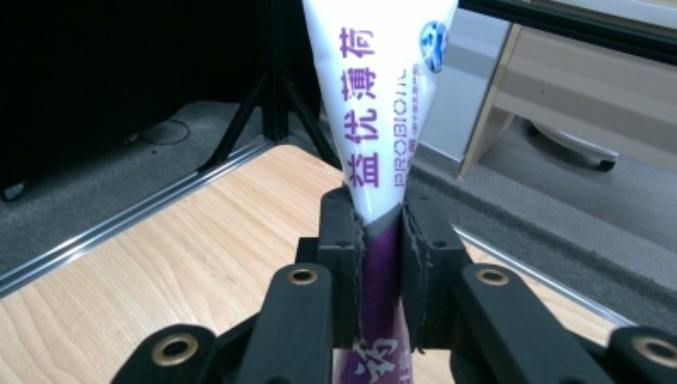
Is pixel x=445, y=132 at less than 90 centimeters from the camera?
Answer:
No
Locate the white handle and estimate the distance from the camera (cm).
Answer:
I don't see the white handle anywhere in the frame.
Depth of pixel x=190, y=151 minus depth of pixel x=91, y=272? (Unit: cm)
Answer:
116.7 centimeters more distance.
What's the distance to the tube from the camera position? (Unit: cm)
Answer:
Maybe 8.5 centimeters.
